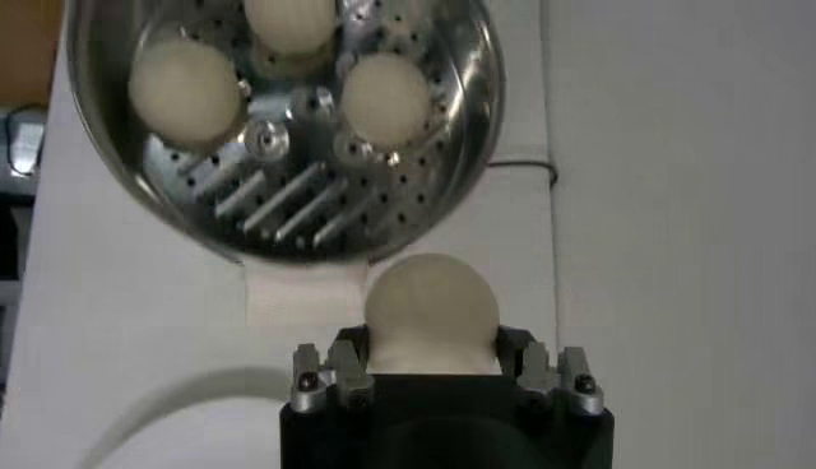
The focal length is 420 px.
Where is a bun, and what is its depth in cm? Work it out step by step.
Location: (430, 310)
Edges: (365, 313), (499, 313)
Apparent size = 499 - 365 = 134 px
Physical size ≈ 7.2 cm
Depth = focal length * physical size / apparent size = 420 * 7.2 / 134 = 22.6 cm
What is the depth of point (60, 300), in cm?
42.6
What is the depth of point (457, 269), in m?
0.23
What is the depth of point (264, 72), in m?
0.36
